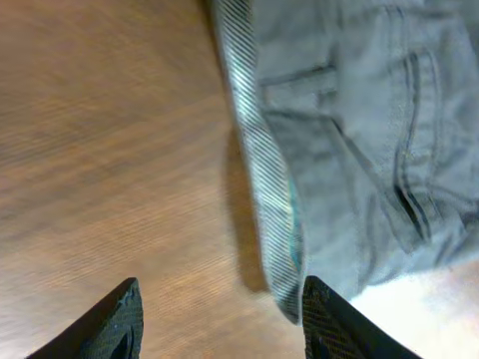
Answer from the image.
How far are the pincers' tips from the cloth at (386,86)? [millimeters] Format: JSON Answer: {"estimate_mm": 184}
